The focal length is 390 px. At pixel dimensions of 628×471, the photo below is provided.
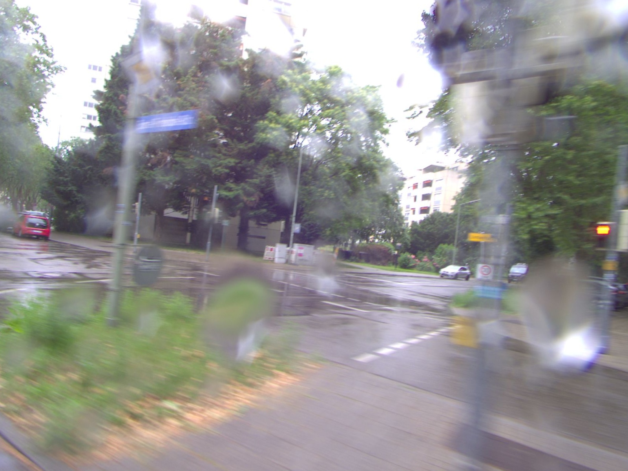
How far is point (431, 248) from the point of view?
203ft

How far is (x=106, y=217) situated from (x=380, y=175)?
25.9 m

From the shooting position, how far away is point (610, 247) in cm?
907

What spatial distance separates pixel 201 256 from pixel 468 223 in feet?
156

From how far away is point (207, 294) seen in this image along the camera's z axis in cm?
960

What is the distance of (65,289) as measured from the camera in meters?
7.68

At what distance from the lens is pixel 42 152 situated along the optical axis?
246 ft

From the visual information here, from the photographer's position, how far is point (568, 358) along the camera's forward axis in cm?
825

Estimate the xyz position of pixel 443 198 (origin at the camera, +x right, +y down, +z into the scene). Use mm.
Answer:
(26034, -7063, 79237)

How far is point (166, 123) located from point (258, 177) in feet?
80.3

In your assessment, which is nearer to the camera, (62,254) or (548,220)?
(548,220)

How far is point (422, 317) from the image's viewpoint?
11297 mm

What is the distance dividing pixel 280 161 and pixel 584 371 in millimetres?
24070

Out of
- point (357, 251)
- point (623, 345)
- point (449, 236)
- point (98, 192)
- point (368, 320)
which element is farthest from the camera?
point (449, 236)

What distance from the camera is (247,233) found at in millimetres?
35165

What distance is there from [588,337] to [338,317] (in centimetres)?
706

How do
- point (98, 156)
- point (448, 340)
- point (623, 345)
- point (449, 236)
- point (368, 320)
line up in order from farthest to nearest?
point (449, 236), point (98, 156), point (623, 345), point (368, 320), point (448, 340)

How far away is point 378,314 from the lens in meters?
10.6

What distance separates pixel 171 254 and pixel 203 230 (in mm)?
12740

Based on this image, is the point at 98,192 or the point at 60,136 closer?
the point at 98,192

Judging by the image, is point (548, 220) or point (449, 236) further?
point (449, 236)

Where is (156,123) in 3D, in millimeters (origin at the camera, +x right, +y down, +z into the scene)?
(-1858, -1267, 4526)

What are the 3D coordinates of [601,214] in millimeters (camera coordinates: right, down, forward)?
(18932, -1284, 26462)
